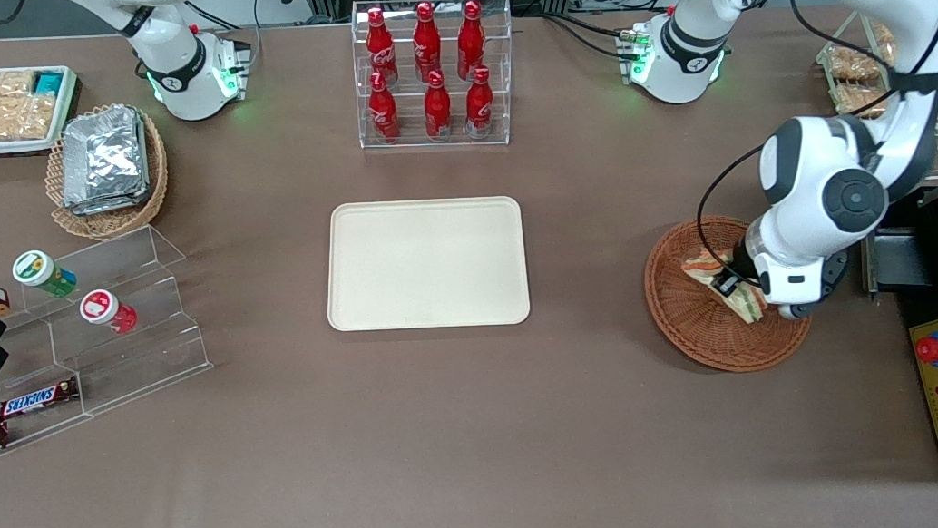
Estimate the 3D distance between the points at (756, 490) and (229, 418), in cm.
89.3
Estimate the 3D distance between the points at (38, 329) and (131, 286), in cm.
17.9
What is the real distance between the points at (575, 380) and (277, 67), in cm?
93.4
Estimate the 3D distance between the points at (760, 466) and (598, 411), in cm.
27.1
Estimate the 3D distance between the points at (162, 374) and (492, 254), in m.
0.65
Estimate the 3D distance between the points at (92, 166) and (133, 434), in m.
0.54
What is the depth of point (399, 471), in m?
1.01
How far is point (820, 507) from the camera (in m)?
0.96
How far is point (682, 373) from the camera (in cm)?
104.8
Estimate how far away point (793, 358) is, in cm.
101.2
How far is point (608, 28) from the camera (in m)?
1.32
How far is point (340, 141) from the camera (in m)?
1.26
